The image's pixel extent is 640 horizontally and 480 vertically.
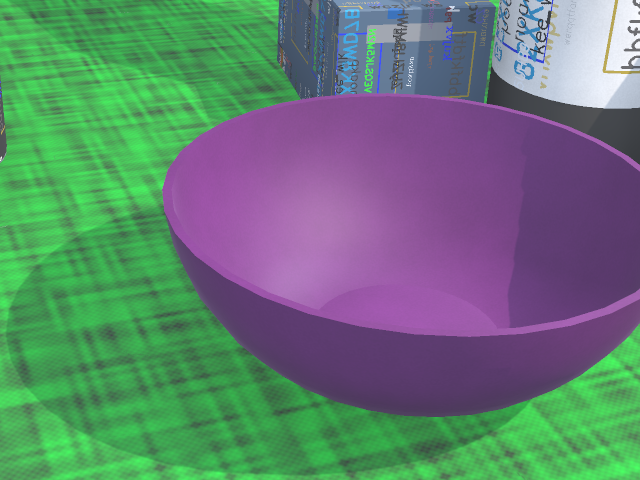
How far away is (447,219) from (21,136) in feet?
0.703

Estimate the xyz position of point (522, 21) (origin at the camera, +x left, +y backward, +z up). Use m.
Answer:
(-0.088, -0.498, 0.095)

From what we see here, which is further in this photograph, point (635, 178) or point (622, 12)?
point (622, 12)

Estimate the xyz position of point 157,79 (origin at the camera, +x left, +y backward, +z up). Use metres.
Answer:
(0.086, -0.605, 0.085)

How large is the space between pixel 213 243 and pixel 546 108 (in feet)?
0.601

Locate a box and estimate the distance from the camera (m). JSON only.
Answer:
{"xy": [386, 47], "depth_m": 0.519}

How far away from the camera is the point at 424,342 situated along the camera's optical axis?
302 mm

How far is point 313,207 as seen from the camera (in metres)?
0.437

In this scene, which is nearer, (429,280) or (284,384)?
(284,384)

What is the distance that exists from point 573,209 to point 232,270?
127 millimetres

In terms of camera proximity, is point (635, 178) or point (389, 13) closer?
point (635, 178)

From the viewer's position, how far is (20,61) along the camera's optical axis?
0.618 metres

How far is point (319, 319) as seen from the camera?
306 millimetres

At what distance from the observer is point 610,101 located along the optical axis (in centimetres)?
49.3

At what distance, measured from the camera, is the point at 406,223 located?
444 mm

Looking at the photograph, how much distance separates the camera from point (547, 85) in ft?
1.635

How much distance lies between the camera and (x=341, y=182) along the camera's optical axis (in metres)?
0.443

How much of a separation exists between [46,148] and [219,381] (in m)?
0.196
